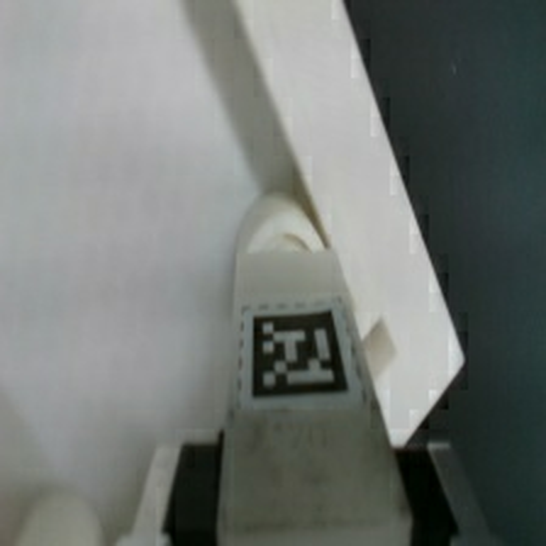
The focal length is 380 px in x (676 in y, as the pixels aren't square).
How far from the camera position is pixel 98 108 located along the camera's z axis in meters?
0.142

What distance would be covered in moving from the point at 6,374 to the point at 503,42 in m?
0.213

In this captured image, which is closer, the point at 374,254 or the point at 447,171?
the point at 374,254

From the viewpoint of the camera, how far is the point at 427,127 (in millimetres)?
157

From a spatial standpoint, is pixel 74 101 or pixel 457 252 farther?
pixel 457 252

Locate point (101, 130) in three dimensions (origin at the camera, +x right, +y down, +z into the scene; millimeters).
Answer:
(-65, -29, 143)

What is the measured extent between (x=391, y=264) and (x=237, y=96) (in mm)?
67

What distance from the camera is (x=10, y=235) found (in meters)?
0.146

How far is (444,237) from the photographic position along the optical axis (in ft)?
0.541

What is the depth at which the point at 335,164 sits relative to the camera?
126mm

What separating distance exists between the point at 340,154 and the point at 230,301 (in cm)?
5.8

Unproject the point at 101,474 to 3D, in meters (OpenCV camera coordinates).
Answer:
(-0.074, 0.049, 0.164)

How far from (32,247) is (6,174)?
0.057 ft

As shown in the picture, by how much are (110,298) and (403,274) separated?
0.367ft

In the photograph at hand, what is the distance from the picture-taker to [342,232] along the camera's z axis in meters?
0.130

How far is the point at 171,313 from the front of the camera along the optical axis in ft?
0.513

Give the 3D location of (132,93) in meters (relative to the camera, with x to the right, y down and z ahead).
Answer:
(-0.053, -0.036, 0.142)

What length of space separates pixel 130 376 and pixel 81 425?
2.3cm

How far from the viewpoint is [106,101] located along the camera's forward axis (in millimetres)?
142

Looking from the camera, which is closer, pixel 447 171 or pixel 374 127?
pixel 374 127

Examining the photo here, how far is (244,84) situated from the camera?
0.146 metres
